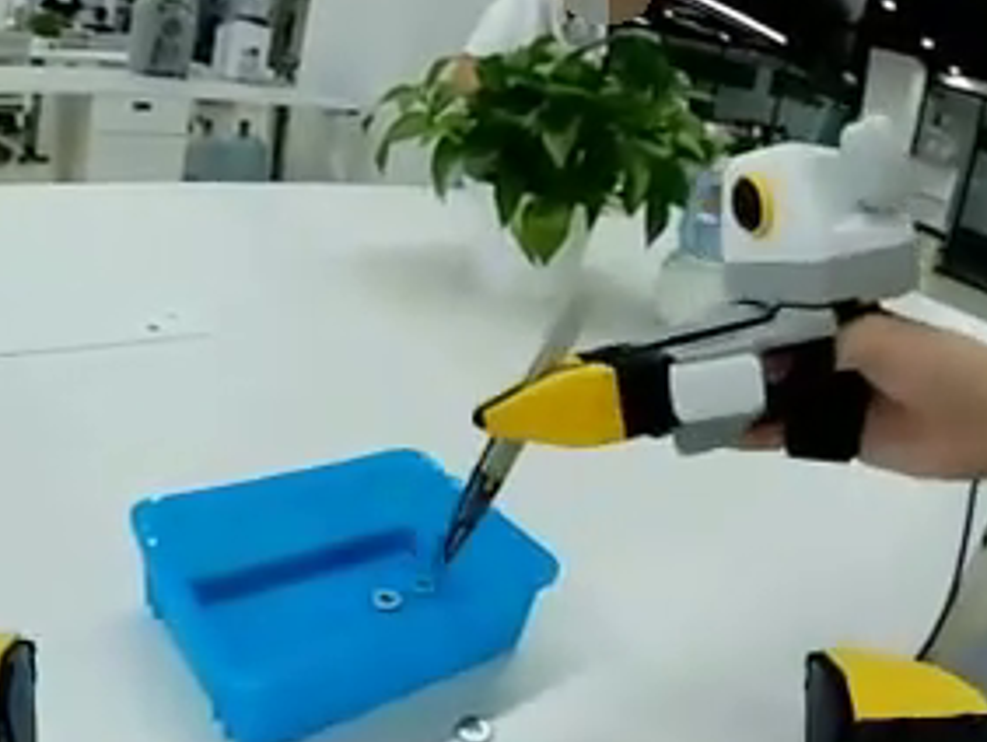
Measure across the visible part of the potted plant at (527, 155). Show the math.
Real size: about 32.1 cm
Edge pixels: (430, 176), (698, 121)
Size in the image = sqrt((698 - 430)^2 + (176 - 121)^2) = 274 px
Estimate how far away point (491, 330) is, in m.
0.76
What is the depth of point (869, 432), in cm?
26.0
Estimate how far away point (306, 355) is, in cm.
62.4
